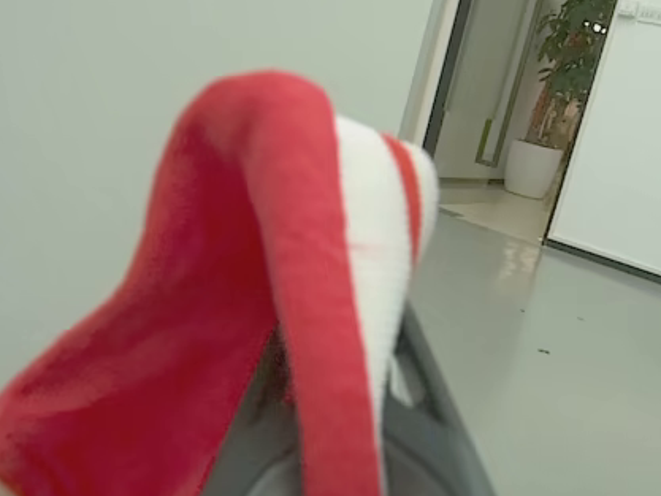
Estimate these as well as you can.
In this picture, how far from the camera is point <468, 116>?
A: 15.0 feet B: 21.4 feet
A
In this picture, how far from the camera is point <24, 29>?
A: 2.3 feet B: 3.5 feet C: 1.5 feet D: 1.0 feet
A
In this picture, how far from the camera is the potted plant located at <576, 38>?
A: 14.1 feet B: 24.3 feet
A
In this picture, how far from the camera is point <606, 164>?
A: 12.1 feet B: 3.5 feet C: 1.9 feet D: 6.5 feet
A
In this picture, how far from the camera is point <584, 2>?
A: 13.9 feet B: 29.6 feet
A
